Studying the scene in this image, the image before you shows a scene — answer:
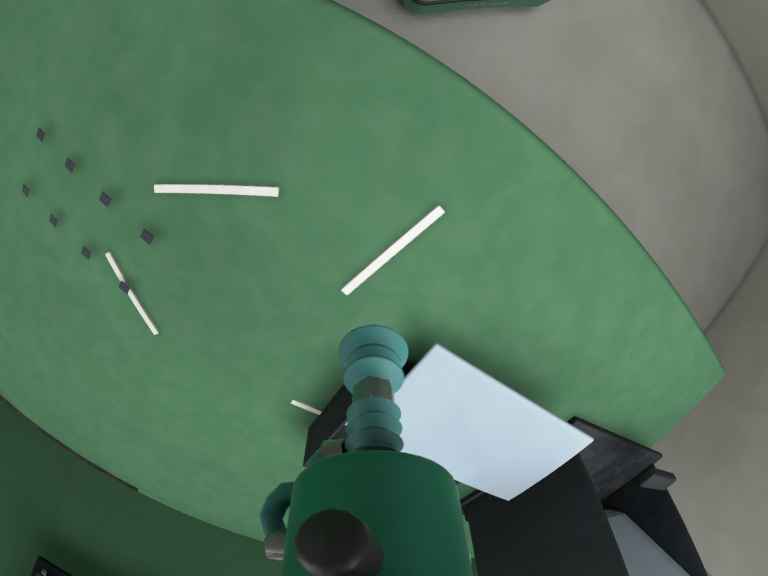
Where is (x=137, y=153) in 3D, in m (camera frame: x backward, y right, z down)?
(-0.357, -0.328, -0.179)

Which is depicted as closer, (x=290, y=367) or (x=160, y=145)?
(x=160, y=145)

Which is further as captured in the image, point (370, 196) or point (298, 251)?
point (298, 251)

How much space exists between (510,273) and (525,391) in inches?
10.03

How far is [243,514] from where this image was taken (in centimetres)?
83.7

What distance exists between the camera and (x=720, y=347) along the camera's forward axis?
1.42 metres

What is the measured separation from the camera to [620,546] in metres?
0.62

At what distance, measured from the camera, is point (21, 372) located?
0.57 m

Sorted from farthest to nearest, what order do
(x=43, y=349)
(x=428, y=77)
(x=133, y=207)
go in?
(x=43, y=349) > (x=133, y=207) > (x=428, y=77)

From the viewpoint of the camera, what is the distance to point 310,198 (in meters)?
0.40

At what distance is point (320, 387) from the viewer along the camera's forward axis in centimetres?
55.6

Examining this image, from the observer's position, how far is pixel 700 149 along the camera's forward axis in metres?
1.04

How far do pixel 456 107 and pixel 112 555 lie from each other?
5.744 ft

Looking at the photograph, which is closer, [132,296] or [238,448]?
[132,296]

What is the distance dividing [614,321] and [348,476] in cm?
60.9

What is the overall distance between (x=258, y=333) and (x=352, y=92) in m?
0.36

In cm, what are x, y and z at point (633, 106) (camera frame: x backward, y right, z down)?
(-99.0, 98.4, -71.6)

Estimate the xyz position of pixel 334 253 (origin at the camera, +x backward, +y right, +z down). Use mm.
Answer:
(-440, -63, -44)

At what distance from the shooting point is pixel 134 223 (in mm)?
405

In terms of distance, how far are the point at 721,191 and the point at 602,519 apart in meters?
1.76

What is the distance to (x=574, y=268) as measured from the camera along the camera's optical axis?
45.9 cm

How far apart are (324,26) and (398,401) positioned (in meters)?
0.50

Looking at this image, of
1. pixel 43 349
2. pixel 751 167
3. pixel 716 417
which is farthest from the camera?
pixel 716 417
